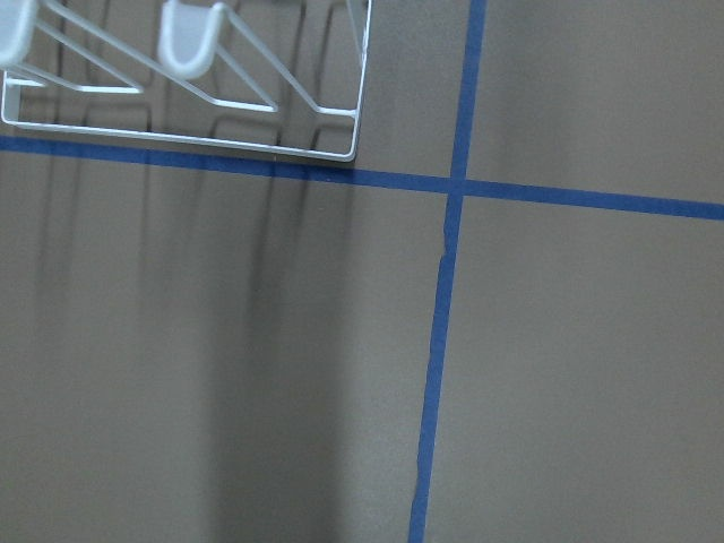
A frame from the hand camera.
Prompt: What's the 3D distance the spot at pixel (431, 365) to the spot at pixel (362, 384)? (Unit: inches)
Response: 1.8

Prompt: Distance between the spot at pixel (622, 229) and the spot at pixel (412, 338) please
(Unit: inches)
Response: 5.8

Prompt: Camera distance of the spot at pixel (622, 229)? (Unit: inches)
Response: 12.7

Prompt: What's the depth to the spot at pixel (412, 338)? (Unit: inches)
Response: 13.2

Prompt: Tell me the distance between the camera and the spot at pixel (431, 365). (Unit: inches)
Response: 13.2

